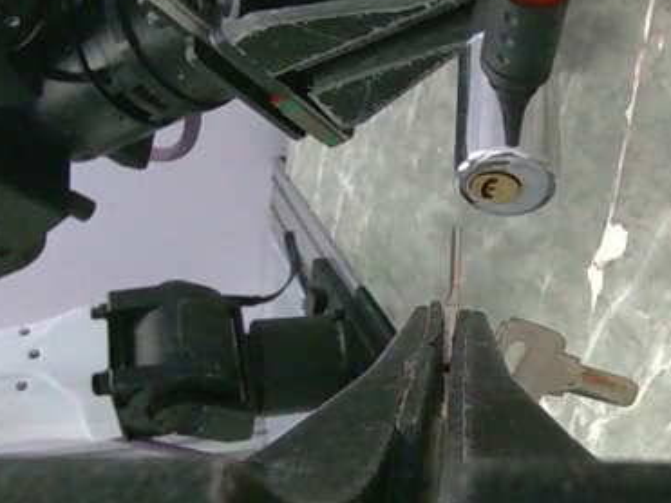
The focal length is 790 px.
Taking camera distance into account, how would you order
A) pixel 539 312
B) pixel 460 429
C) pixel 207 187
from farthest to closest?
pixel 207 187, pixel 539 312, pixel 460 429

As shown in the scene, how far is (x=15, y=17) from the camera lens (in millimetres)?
276

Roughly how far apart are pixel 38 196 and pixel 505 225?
0.18 meters

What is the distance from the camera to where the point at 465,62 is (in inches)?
9.06

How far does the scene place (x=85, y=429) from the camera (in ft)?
1.52

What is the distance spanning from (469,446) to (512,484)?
50 mm

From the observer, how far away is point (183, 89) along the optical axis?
0.28 m

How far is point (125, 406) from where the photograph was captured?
45.8 cm

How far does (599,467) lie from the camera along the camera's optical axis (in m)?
0.03

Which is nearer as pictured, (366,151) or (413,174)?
(413,174)

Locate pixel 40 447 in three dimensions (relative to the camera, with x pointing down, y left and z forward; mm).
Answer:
(108, 159, 471)

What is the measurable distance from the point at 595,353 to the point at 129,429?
0.975ft

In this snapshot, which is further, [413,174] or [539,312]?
[413,174]

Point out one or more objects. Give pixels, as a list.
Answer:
- keyhole [489,185]

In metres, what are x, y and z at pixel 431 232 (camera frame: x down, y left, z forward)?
(-0.010, -0.050, 0.405)

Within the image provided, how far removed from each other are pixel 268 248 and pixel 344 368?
33.1cm

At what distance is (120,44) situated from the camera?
27.3cm

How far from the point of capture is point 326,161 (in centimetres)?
60.4
